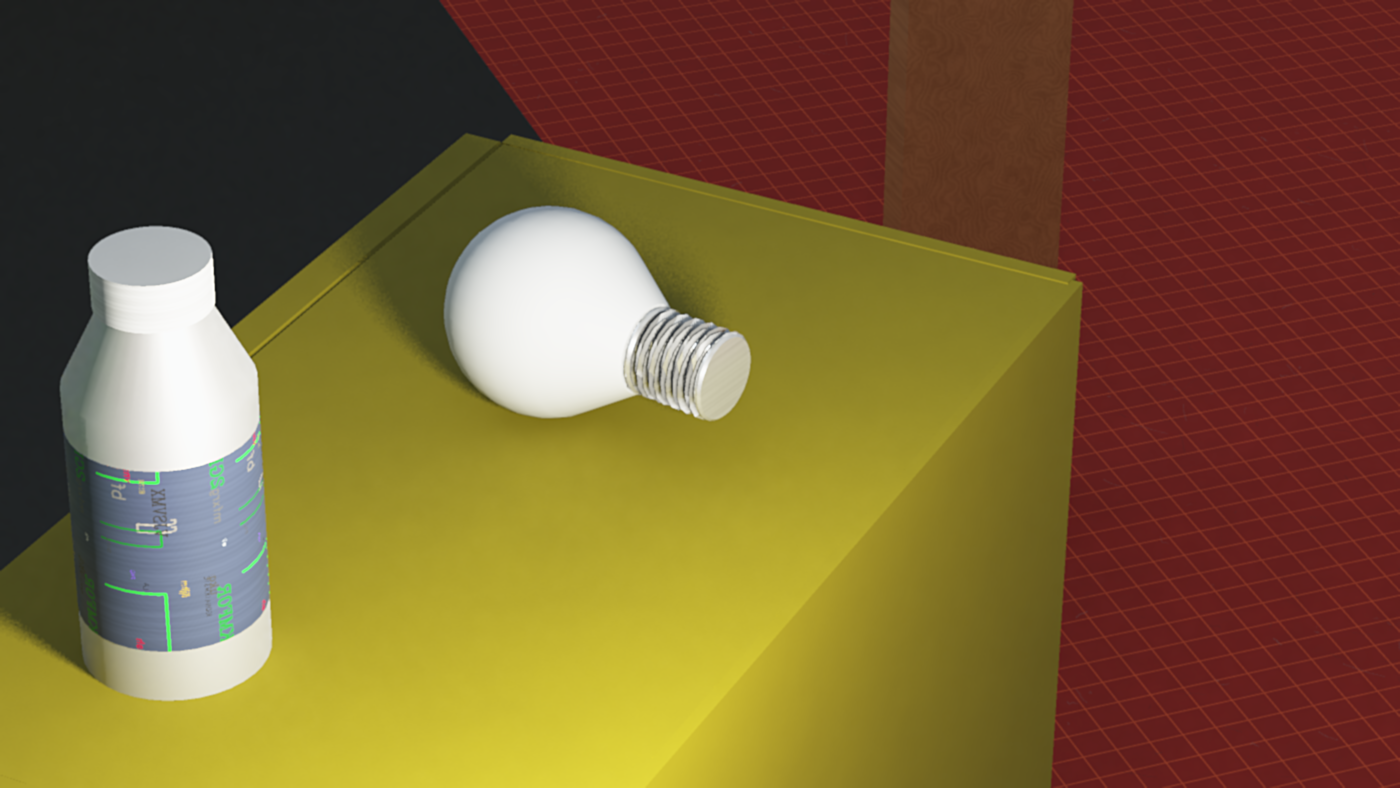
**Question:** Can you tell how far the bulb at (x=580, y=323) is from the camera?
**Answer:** 1.13 m.

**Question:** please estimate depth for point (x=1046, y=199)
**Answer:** 3.20 m.

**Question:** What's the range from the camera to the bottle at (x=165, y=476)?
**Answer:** 1.02 m.

